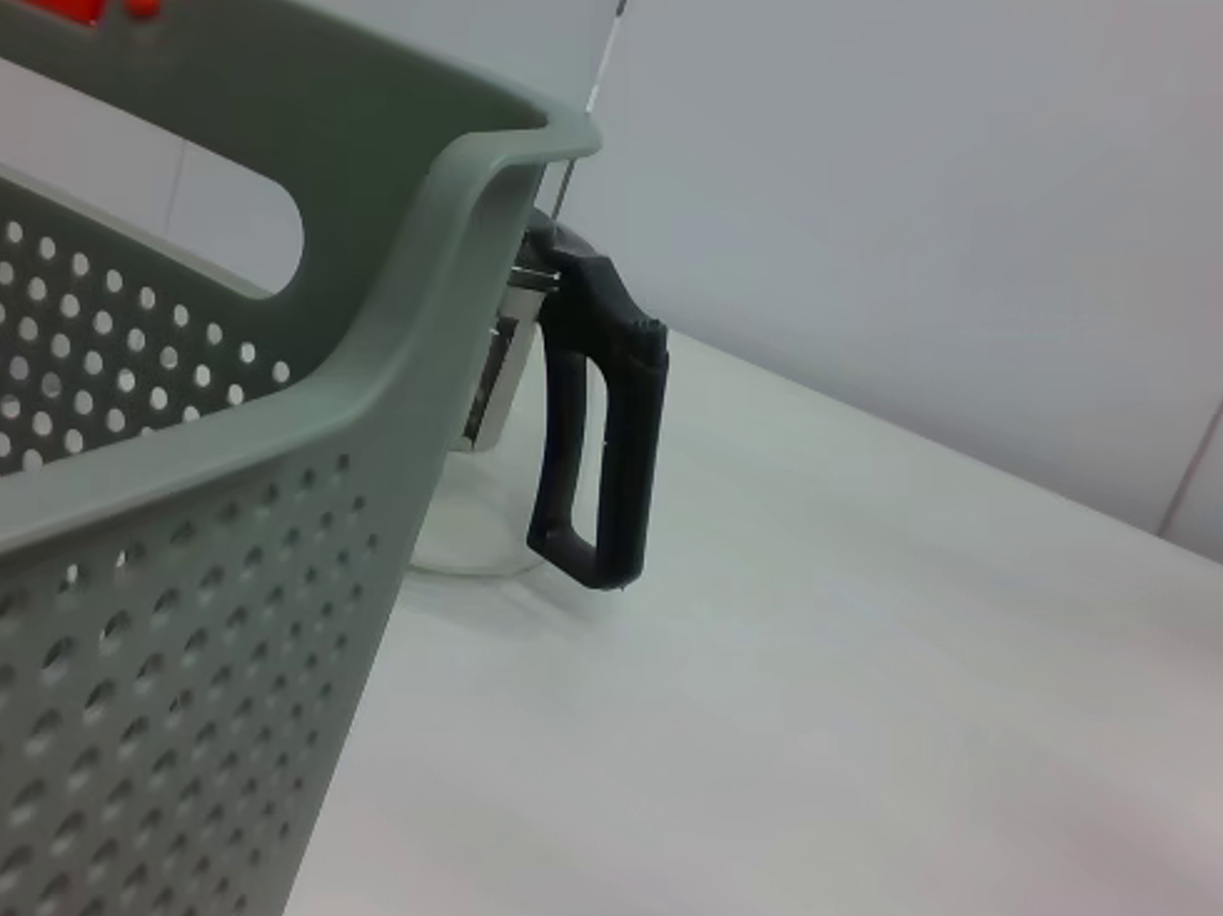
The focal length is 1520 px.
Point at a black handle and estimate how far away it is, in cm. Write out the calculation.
Location: (590, 318)
Edges: (596, 587), (599, 255)
Size in pixels = √((599 - 596)² + (587 - 255)²) = 332 px
Real size ≈ 10.8 cm
Distance = focal length · real size / size in pixels = 1520 · 10.8 / 332 = 49.4 cm
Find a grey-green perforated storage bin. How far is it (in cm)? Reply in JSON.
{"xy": [68, 505], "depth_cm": 16.1}
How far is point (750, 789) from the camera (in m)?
0.449
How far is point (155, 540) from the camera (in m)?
0.192
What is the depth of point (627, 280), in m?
0.915
